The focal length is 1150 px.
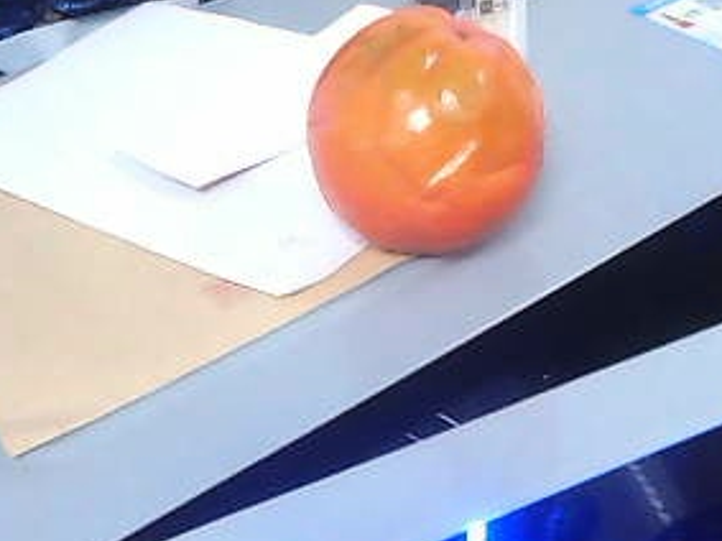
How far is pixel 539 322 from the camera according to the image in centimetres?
36.8

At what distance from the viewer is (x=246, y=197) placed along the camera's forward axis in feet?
1.384

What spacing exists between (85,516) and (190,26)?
28.8 cm

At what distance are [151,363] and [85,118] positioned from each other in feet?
0.526

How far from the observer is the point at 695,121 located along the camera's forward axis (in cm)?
43.1

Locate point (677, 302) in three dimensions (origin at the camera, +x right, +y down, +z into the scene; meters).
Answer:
(0.115, 0.012, 0.414)

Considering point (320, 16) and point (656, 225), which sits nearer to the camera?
point (656, 225)

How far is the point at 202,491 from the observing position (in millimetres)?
318

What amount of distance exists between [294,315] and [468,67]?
0.095 m

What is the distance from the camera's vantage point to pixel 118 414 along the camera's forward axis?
344mm

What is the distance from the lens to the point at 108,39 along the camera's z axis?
542 mm

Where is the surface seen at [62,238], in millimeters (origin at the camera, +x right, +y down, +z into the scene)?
(-105, -11, 417)

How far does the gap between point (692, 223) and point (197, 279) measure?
0.169 meters

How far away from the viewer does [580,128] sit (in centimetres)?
43.5

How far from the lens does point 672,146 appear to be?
41.8cm

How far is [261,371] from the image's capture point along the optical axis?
0.352m

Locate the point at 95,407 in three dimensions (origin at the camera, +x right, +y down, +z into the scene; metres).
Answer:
(-0.078, 0.040, 0.348)

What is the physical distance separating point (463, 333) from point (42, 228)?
0.166 m

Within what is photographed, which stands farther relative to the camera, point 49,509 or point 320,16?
point 320,16

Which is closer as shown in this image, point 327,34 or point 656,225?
point 656,225

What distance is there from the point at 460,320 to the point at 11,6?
1.440ft
